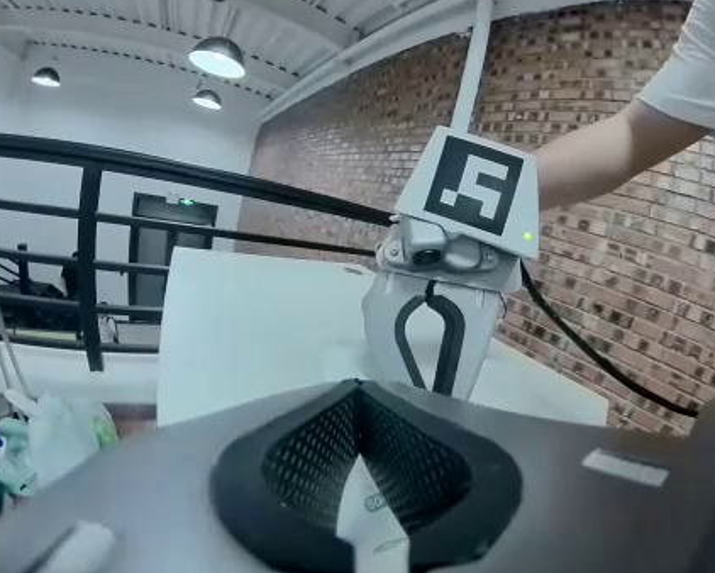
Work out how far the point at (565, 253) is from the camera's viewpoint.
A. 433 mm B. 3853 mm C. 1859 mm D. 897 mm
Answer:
D
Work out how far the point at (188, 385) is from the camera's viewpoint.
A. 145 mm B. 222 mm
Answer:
B
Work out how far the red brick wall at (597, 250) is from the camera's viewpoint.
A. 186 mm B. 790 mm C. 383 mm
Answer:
B
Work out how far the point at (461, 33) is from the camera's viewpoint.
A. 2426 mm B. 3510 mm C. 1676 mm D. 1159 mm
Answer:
D
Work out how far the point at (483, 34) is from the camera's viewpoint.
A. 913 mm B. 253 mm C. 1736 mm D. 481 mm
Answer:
A
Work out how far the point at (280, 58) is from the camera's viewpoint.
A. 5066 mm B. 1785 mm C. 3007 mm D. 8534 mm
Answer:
C
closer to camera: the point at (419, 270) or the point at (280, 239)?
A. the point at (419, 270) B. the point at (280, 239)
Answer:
A
